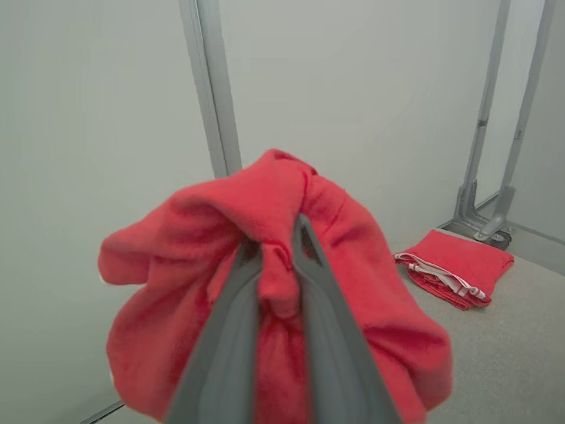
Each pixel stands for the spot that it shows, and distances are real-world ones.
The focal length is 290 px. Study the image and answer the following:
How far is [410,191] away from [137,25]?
0.96 metres

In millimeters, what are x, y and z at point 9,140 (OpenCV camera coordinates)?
(-414, -109, 427)

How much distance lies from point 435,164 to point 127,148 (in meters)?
1.03

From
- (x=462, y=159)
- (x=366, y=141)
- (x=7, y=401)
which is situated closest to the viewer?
(x=7, y=401)

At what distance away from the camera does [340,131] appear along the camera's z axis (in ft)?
2.53

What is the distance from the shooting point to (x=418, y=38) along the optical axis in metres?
0.79

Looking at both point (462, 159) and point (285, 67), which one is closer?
point (285, 67)

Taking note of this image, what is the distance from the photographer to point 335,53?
2.195 feet

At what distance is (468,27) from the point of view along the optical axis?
887 millimetres

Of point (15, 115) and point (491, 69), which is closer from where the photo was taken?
point (15, 115)

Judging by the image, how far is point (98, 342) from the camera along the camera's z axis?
623mm

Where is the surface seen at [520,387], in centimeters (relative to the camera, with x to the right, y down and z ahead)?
(32.2, 23.8, 37.7)

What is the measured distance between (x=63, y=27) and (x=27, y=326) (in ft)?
1.73

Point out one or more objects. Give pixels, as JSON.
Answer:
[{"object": "red cloth", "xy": [276, 277]}]

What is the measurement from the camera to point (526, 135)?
1.09 m

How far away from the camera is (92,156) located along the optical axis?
49.4cm

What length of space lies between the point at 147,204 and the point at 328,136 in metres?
0.47

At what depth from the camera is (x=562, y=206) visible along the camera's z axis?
1073 millimetres
